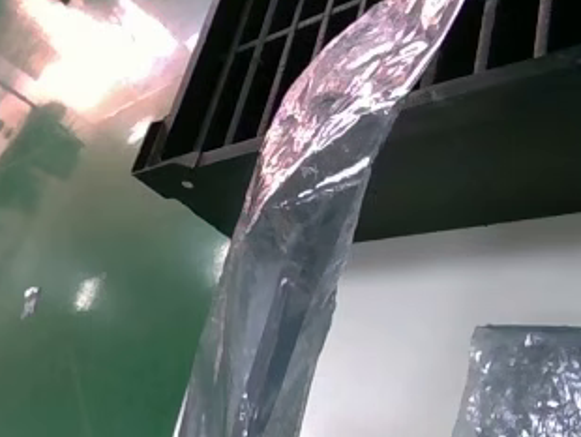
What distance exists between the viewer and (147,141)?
660 mm

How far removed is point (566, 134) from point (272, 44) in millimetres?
302

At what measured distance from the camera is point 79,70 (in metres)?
3.75

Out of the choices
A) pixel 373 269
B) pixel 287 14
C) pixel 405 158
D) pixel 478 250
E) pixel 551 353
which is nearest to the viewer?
pixel 551 353

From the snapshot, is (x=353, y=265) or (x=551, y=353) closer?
(x=551, y=353)

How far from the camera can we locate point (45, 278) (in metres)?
2.88

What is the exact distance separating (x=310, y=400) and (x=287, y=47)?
0.997ft

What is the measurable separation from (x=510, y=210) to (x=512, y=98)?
0.428ft

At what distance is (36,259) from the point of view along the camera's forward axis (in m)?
3.02

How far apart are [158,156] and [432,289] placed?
254 millimetres

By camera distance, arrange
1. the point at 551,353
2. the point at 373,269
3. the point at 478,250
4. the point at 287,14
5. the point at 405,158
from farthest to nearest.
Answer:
the point at 287,14 > the point at 373,269 > the point at 478,250 > the point at 405,158 > the point at 551,353

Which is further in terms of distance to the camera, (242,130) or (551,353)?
(242,130)

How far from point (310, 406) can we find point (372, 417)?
59mm

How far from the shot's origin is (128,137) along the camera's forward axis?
3035 mm

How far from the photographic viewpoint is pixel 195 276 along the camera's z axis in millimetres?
2322

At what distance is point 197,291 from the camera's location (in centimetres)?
227.8

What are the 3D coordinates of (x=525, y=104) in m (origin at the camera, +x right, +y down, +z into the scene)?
(0.136, -0.067, 0.453)

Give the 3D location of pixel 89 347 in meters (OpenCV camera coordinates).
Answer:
(-0.695, 0.447, 2.472)

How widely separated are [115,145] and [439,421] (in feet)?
8.94

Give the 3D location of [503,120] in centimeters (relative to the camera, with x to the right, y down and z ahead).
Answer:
(12.8, -5.9, 46.9)

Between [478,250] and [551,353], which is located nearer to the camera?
[551,353]

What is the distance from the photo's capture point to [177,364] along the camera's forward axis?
7.093 feet

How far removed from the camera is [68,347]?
2.54 m
